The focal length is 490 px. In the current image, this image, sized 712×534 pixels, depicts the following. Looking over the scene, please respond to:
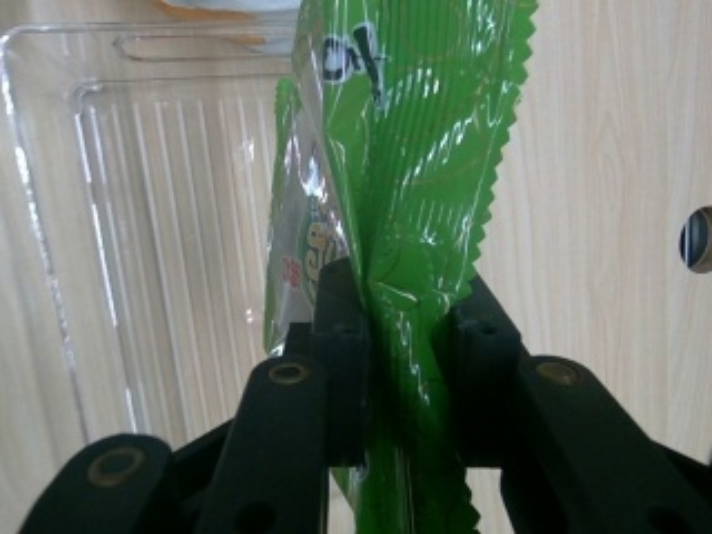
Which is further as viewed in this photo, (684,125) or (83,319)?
(684,125)

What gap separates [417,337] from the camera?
3.10 inches

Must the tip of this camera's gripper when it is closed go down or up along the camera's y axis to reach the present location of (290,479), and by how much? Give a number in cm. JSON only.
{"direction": "down", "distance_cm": 1.6}

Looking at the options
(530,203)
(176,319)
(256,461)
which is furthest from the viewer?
(530,203)

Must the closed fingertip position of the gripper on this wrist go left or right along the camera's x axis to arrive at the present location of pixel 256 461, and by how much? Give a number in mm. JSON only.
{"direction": "left", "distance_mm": 19}

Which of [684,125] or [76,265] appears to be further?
[684,125]

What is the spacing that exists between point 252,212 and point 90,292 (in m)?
0.093

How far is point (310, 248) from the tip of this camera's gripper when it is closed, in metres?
0.024

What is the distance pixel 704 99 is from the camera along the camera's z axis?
33.7 centimetres

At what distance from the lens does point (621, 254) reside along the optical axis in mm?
337

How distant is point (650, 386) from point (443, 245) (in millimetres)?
361

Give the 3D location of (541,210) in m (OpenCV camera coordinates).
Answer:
(0.120, -0.037, 0.314)

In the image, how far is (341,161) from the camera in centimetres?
8.0

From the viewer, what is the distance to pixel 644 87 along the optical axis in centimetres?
32.2

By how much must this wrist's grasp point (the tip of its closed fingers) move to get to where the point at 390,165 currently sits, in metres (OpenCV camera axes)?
(-0.002, -0.023, -0.035)

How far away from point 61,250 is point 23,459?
0.369 feet

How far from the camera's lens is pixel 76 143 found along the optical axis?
0.237 m

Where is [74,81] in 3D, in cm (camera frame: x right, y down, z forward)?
(-13.7, -9.1, 23.3)

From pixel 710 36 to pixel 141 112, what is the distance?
37.1 cm

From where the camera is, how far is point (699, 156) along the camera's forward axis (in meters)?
0.343

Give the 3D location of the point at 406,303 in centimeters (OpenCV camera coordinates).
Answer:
(0.8, 0.6, 8.0)

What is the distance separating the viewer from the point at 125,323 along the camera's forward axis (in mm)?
254

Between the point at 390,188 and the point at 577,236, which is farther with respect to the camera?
the point at 577,236

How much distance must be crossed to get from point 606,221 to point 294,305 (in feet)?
0.874

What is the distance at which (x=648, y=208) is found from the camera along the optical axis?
337 mm

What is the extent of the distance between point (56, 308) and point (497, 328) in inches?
9.58

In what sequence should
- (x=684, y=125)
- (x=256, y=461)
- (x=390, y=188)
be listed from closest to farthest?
(x=256, y=461)
(x=390, y=188)
(x=684, y=125)
